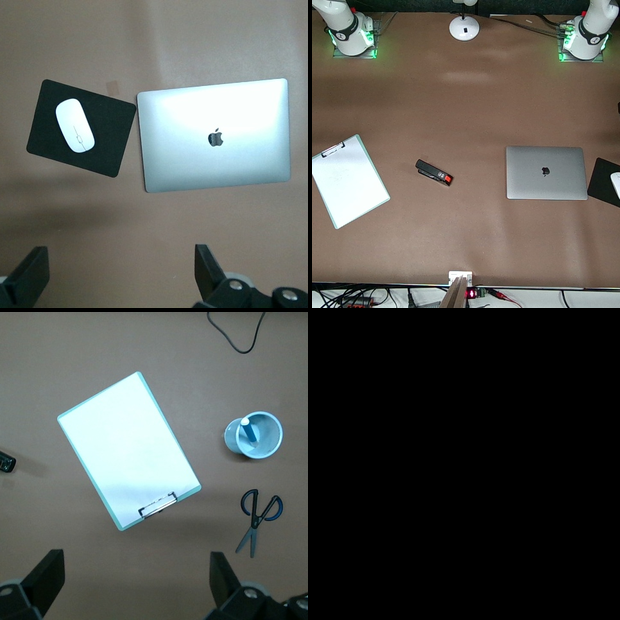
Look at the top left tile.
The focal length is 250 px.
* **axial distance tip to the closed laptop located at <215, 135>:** 356 mm.
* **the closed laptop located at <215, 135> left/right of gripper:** Right.
